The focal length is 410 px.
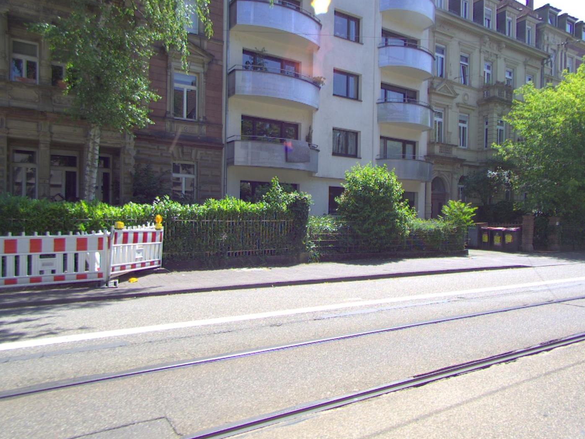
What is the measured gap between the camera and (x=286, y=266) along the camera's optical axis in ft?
36.1

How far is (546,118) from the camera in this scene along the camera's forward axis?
22878 mm

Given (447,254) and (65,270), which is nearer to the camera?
(65,270)

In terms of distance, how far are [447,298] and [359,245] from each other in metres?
7.28

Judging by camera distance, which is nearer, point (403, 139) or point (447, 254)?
point (447, 254)

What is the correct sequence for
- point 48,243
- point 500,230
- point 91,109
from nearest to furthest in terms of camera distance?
point 48,243
point 91,109
point 500,230

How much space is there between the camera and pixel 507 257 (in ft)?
49.4

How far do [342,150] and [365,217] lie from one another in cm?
775

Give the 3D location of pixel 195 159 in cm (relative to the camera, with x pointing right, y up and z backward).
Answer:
(-413, 246, -1728)

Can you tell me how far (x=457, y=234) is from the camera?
17949 mm

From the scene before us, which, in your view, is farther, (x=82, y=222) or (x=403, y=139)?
(x=403, y=139)

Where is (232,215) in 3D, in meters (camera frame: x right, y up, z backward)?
(-1.74, 0.12, -11.86)

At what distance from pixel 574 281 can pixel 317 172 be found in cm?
1248

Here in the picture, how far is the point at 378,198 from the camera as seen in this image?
14.8 m

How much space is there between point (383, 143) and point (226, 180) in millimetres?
10136

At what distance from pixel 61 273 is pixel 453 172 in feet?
78.8

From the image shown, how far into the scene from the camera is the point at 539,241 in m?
22.3

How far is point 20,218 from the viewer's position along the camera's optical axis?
8.88 metres

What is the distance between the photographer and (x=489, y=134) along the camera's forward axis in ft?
90.0

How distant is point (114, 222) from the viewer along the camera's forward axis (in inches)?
333

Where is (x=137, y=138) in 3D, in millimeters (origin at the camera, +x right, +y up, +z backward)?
(-6027, 3022, -15641)

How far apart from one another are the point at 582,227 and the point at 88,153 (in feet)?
83.9

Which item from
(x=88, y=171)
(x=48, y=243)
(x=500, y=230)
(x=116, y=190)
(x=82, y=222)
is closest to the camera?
(x=48, y=243)
